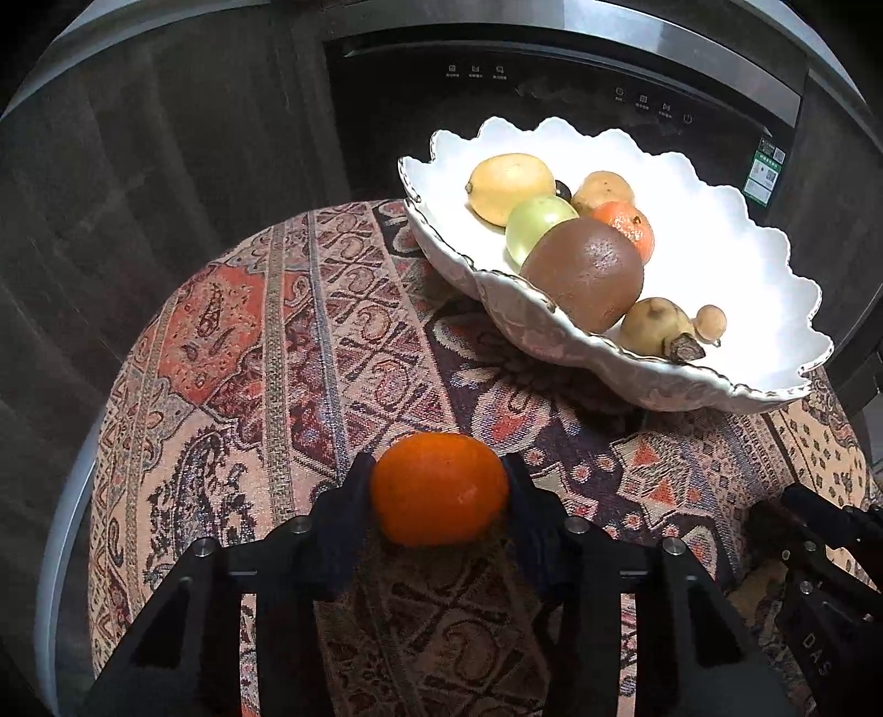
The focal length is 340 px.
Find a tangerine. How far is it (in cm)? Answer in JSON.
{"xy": [440, 488], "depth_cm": 9.1}
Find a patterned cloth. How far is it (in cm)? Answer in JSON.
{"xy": [320, 342], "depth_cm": 18.1}
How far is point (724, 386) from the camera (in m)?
0.08
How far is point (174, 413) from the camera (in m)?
0.16
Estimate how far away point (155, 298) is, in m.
0.26
